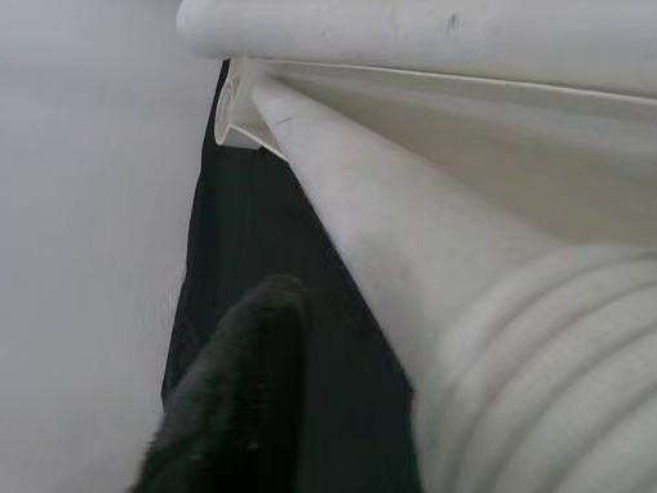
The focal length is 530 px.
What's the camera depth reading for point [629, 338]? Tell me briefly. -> 62 millimetres.
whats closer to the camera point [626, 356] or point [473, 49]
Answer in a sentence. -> Point [626, 356] is the nearer one.
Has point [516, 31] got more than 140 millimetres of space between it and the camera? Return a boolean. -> false
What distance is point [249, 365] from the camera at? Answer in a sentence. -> The depth is 74 millimetres.
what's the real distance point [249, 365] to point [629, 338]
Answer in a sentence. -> I get 49 millimetres.
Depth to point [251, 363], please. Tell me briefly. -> 74 millimetres from the camera.
